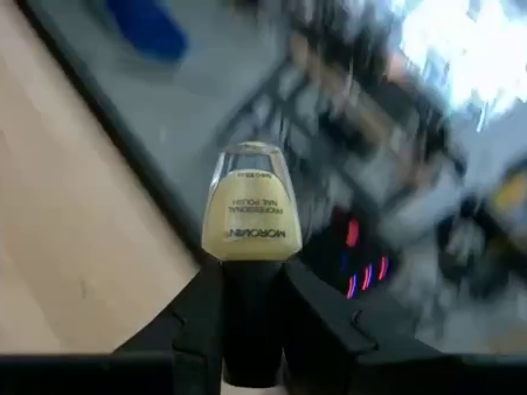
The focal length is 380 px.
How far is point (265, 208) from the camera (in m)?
0.097
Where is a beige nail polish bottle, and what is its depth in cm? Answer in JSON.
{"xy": [245, 214], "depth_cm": 9.6}
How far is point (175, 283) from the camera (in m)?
0.352
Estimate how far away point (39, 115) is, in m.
0.374
